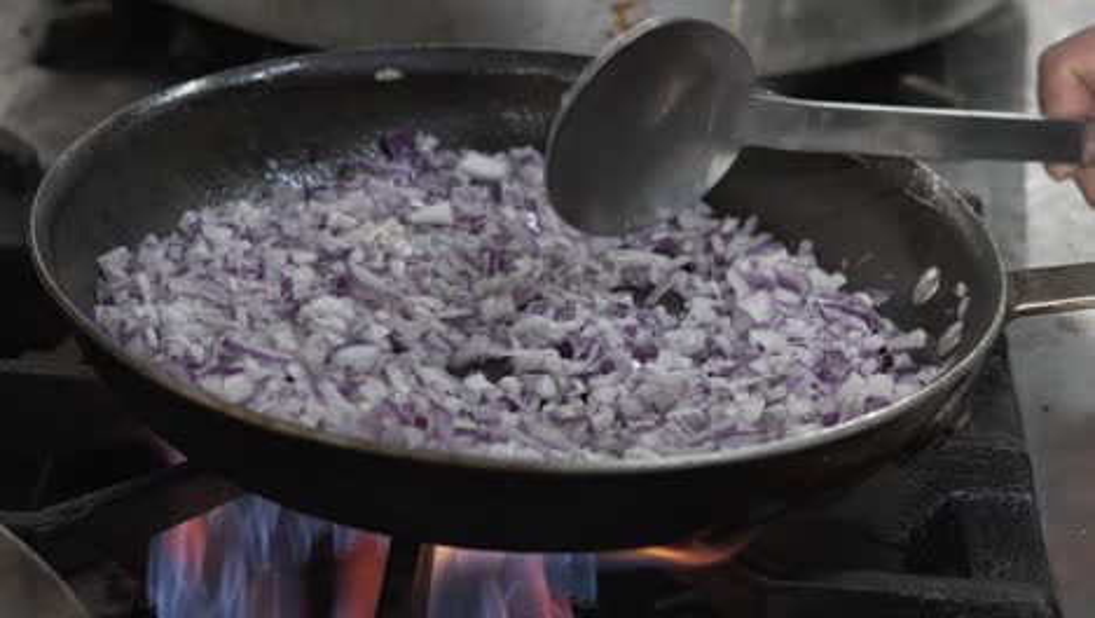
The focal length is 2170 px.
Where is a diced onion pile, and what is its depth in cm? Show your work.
Pixel: (504, 317)
Opposite edges: (104, 275), (932, 366)
Size in the image = sqrt((932 - 104)**2 + (366 - 275)**2) = 833 px
Real size ~ 24.6 cm
Distance from the camera = focal length * real size / size in the image = 2170 * 24.6 / 833 = 64.1 cm
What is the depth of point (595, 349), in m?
0.632
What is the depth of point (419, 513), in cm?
52.7
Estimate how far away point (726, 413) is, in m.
0.605
